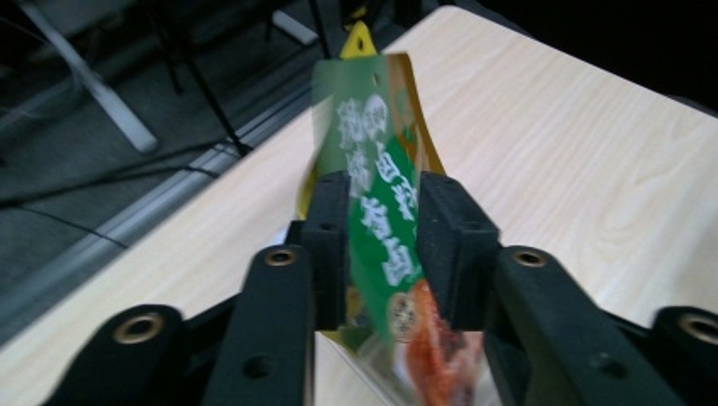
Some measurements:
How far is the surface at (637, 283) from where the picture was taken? 12.9 inches
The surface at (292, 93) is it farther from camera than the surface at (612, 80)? Yes
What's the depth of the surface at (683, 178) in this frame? 15.0 inches
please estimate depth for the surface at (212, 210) 15.5 inches
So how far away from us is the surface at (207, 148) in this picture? 49.6 inches
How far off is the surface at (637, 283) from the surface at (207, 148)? 48.7 inches
